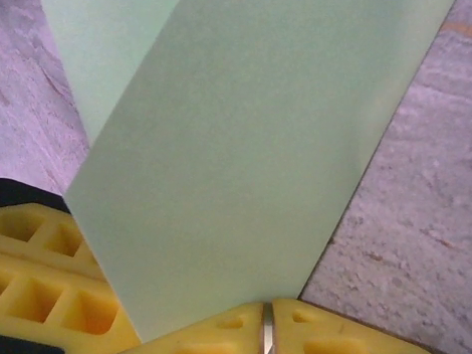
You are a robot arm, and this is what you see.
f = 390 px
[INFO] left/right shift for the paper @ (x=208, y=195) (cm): left: 1.2
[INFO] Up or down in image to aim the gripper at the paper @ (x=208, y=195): up
